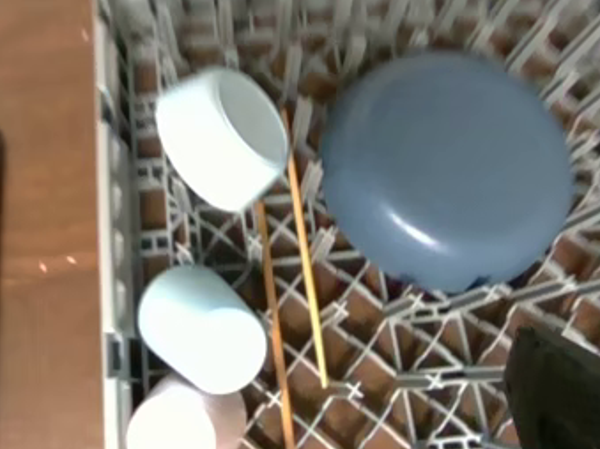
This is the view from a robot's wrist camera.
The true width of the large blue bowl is 18 centimetres.
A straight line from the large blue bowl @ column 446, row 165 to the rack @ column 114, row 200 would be 25 centimetres long.
